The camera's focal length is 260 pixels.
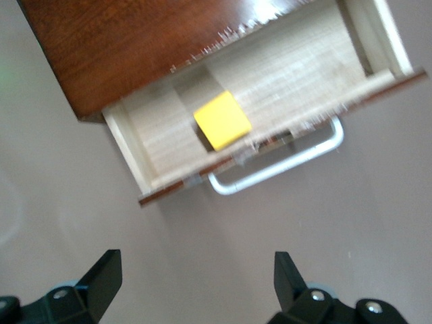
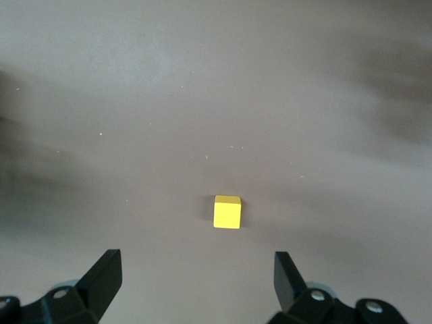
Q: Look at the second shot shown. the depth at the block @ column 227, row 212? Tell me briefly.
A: 49.2 cm, roughly.
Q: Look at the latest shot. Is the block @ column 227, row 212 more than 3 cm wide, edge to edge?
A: Yes.
